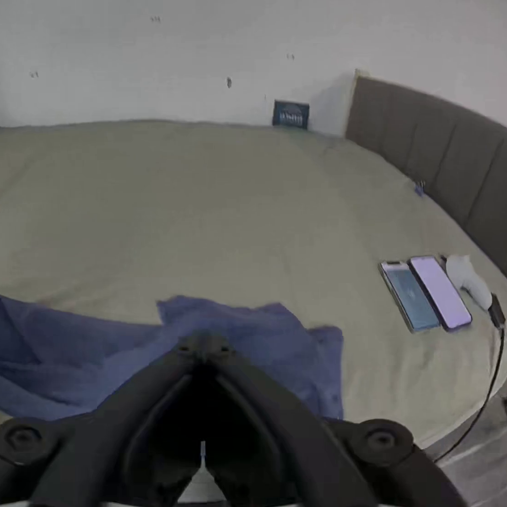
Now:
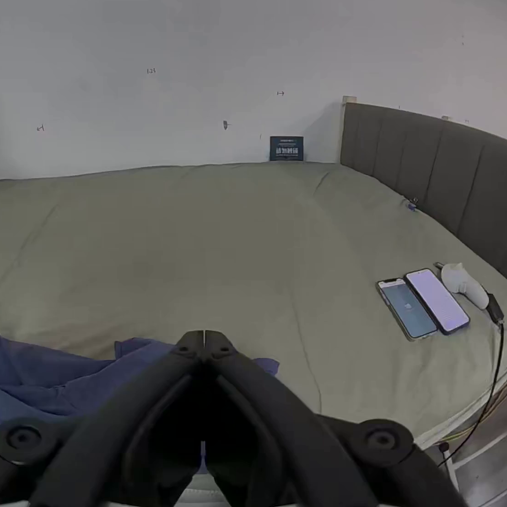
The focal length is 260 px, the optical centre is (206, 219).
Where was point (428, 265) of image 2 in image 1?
[433, 253]
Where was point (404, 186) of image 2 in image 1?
[412, 168]
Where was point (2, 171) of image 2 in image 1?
out of view
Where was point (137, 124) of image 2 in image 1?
[136, 74]
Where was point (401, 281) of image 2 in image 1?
[404, 265]
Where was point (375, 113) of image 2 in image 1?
[389, 91]
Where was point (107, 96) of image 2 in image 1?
[106, 44]
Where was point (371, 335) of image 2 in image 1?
[372, 320]
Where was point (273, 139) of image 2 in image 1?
[278, 104]
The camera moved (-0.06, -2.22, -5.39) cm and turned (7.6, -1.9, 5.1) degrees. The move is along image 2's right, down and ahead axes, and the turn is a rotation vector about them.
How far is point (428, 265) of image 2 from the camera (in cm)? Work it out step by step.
In image 1: (433, 253)
Lens distortion: too large to triangulate
Depth ≈ 43.0 cm
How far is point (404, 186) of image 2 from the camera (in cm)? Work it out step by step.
In image 1: (412, 168)
Lens distortion: too large to triangulate
Depth ≈ 68.1 cm
